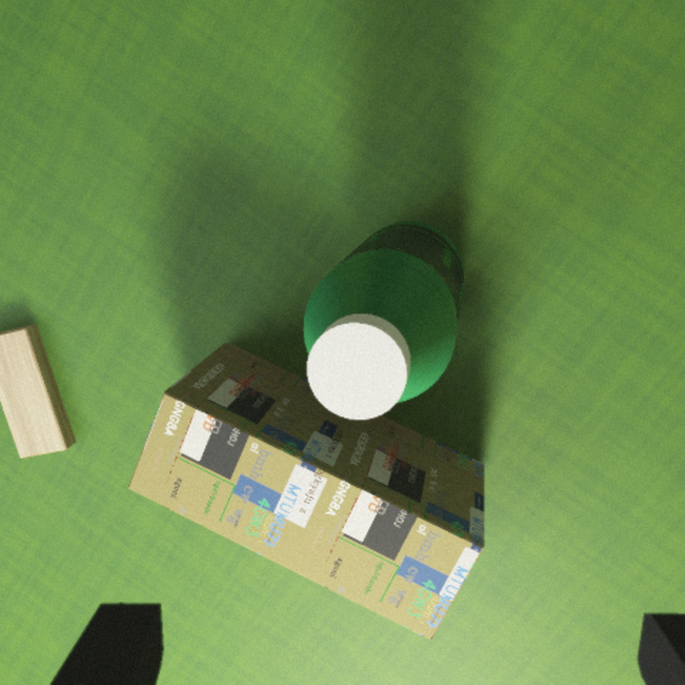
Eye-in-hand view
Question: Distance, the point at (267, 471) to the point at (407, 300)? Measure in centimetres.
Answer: 11.7cm

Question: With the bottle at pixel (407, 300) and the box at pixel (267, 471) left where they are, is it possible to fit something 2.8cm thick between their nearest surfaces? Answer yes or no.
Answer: yes

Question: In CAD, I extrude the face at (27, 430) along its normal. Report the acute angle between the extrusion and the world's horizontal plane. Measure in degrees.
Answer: 90 degrees

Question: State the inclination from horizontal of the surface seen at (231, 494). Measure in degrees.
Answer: 0 degrees

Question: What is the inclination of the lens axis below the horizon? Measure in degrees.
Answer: 73 degrees

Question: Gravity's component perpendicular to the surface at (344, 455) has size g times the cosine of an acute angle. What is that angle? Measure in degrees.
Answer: 90 degrees

